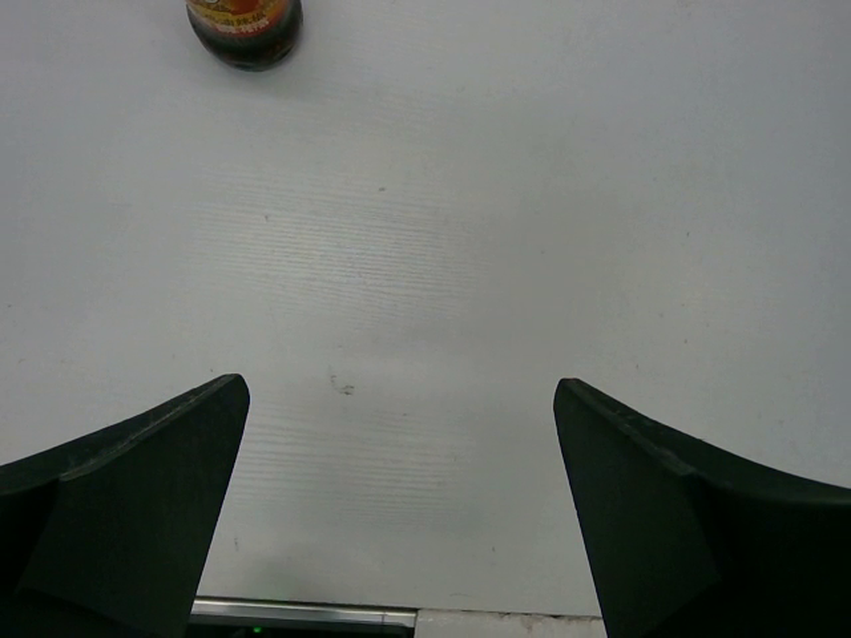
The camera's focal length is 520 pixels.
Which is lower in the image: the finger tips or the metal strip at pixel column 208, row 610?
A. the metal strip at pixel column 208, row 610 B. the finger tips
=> A
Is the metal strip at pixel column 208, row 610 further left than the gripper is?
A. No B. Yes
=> B
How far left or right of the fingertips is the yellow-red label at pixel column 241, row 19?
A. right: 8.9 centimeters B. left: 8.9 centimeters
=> B
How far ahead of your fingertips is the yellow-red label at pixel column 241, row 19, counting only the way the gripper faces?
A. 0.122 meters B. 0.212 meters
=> B
